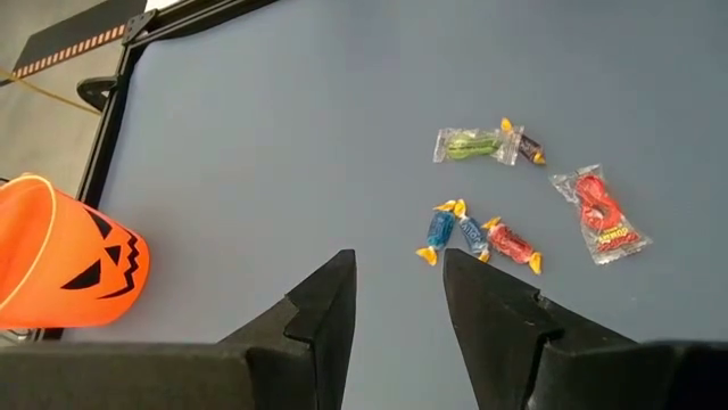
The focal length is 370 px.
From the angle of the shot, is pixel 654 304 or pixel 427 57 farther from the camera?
pixel 427 57

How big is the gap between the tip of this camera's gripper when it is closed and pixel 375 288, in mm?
215

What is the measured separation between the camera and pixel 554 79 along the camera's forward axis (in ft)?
1.130

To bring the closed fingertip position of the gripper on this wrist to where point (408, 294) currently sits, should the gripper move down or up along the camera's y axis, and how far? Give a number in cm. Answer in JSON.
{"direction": "down", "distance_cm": 5.2}

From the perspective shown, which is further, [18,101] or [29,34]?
[29,34]

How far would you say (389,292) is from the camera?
0.314 metres

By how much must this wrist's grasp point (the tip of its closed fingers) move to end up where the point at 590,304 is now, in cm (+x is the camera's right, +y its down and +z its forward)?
(14.9, 4.9, 15.0)

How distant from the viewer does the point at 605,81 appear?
12.86 inches

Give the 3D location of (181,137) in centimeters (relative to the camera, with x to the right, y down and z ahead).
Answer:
(-25.2, -9.7, 49.7)

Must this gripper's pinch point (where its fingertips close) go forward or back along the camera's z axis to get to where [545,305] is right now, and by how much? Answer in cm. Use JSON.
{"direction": "back", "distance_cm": 3.8}

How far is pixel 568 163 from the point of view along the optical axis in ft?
1.007

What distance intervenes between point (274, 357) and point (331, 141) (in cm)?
37.4

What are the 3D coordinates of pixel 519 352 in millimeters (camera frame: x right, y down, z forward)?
(27, 25, 64)

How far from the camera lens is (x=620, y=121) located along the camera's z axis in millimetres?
307

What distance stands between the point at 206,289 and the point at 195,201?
0.383 feet

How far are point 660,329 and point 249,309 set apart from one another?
32.6 centimetres

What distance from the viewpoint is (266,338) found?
5.9 centimetres

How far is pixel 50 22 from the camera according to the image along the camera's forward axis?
125.46 inches

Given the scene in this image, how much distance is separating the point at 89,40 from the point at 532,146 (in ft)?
11.758

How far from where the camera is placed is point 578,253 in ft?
0.907

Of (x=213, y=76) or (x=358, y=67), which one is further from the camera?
(x=213, y=76)

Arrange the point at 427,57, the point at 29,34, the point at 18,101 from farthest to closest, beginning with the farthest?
the point at 29,34 → the point at 18,101 → the point at 427,57

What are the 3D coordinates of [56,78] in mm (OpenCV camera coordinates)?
(-2318, -975, 2719)

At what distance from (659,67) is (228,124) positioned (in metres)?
0.461

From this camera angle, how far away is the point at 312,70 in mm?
466

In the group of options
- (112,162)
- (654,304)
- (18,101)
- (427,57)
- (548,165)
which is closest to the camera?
(654,304)

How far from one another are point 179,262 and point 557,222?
15.02 inches
